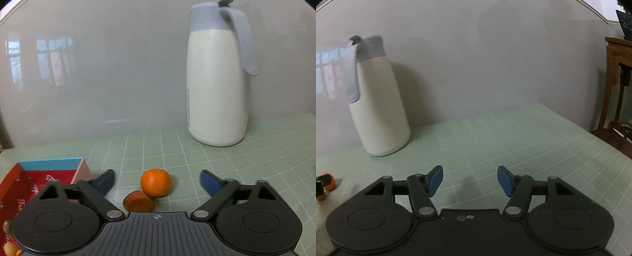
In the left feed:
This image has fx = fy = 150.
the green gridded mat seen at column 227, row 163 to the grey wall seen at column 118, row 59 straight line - 0.316 m
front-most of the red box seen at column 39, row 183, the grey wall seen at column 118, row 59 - the red box
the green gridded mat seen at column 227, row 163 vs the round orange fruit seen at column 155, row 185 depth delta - 0.053 m
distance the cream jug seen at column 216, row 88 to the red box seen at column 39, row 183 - 0.355 m
